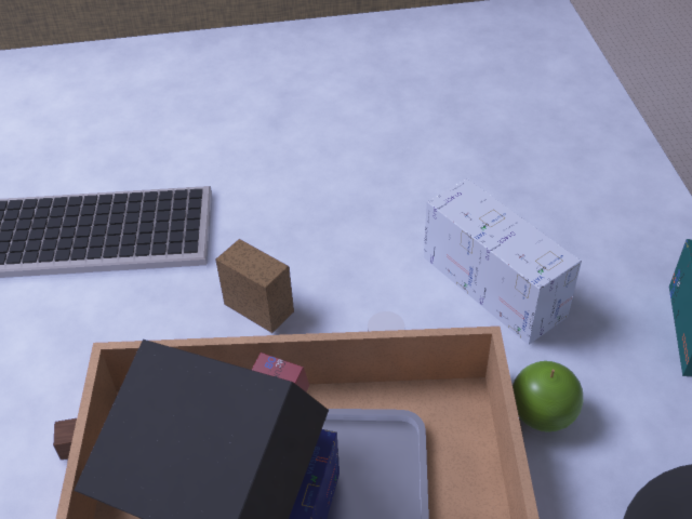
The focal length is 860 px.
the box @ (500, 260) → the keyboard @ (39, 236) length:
55 centimeters
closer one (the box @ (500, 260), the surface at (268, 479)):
the surface at (268, 479)
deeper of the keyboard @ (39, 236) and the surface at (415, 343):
the keyboard @ (39, 236)
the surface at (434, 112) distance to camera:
121 centimeters
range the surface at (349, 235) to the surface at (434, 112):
27 centimeters
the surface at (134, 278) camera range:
101 centimeters
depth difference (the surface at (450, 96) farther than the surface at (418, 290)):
25 centimeters
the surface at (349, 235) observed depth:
105 centimeters
